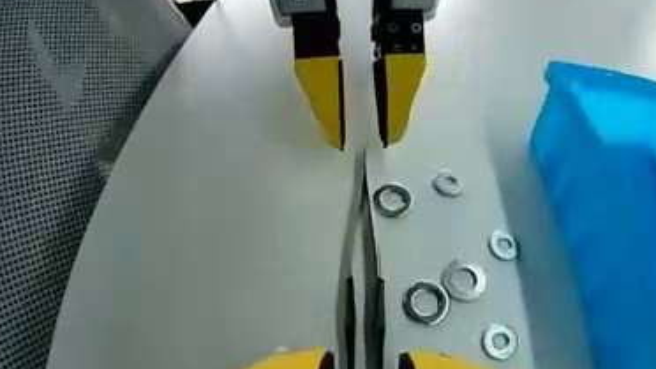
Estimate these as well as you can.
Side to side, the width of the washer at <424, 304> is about two centimetres.
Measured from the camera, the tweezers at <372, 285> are fifteen centimetres away.
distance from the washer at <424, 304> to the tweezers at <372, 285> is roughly two centimetres
